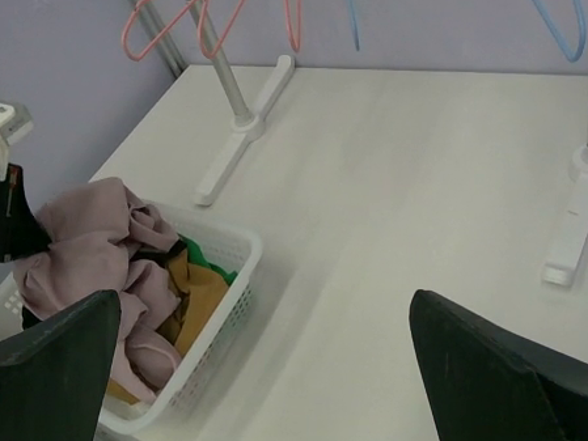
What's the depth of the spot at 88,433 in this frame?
approximately 11.9 centimetres

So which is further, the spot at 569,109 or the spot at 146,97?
the spot at 146,97

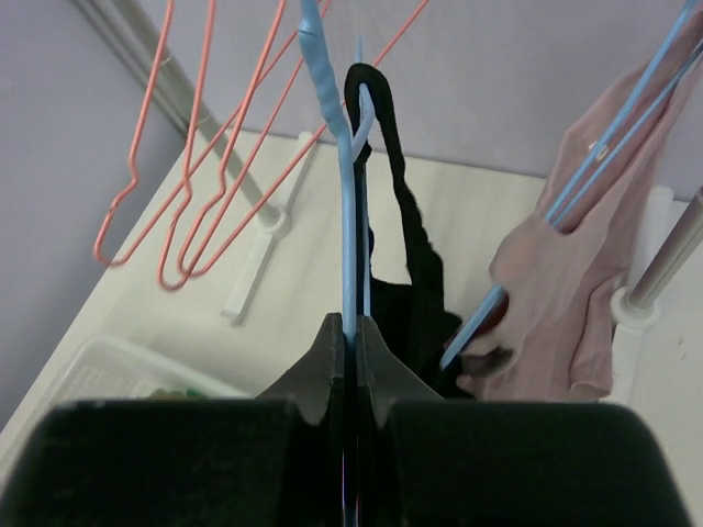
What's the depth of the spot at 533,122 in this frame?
approximately 56.7 centimetres

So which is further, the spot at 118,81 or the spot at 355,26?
the spot at 118,81

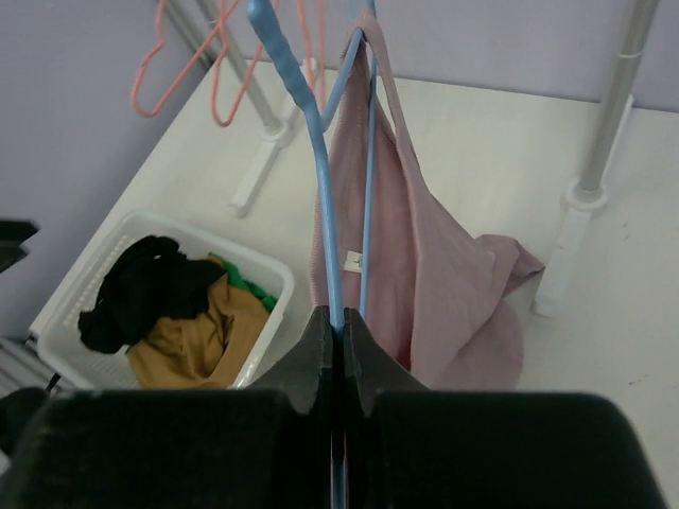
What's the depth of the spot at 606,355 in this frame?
approximately 49.7 centimetres

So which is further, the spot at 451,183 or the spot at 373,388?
the spot at 451,183

